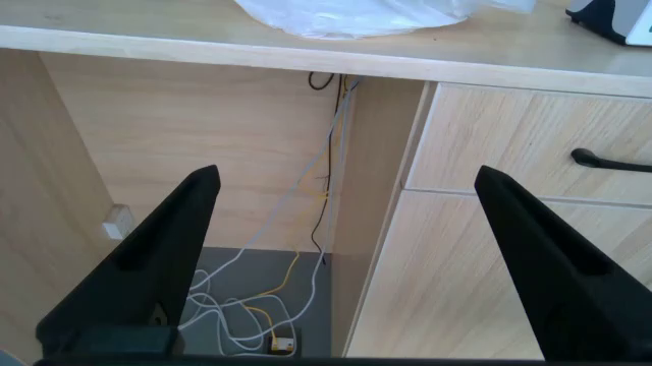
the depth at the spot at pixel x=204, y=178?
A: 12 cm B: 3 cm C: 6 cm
A
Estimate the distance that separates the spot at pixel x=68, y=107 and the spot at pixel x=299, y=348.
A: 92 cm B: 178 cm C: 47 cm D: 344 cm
A
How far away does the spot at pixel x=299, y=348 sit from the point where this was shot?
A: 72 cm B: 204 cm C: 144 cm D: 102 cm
D
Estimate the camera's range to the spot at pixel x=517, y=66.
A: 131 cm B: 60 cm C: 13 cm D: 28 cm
D
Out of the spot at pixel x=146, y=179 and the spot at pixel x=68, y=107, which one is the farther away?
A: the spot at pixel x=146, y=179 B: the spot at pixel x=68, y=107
A
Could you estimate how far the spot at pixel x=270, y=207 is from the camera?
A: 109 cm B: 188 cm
A
